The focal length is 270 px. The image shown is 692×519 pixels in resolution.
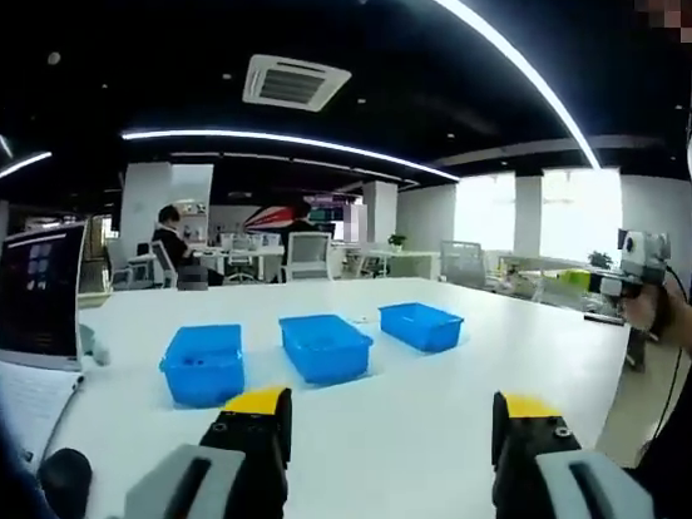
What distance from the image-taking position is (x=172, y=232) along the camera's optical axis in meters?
2.15

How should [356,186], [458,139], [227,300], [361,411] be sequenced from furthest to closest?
[356,186], [458,139], [227,300], [361,411]

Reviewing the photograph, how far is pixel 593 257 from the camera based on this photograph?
6.886ft

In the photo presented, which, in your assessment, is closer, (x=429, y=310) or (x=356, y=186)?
(x=429, y=310)

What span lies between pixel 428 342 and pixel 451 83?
2.68 meters

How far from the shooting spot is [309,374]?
0.35 meters

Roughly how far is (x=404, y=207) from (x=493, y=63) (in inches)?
154.16

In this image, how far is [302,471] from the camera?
0.18 meters

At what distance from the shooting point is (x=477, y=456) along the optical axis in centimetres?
18.6

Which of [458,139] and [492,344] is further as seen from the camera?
[458,139]

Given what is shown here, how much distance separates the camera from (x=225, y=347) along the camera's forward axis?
41.7 cm

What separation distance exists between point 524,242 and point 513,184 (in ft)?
3.67

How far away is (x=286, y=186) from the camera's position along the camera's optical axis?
525.2cm

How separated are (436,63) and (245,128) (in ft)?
8.85

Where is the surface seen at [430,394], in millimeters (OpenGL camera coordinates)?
(113, -188, -320)

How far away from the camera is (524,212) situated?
3.93 meters

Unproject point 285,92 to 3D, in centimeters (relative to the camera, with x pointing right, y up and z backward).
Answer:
(-67.6, 168.7, -225.0)

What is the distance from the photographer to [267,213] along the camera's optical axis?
16.681 feet

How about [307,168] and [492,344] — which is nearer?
[492,344]

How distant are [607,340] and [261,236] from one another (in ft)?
16.95

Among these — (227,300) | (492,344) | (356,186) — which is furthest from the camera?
(356,186)

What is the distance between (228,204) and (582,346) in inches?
219.12

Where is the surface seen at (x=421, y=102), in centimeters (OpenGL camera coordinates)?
(79.7, 182.5, -256.0)
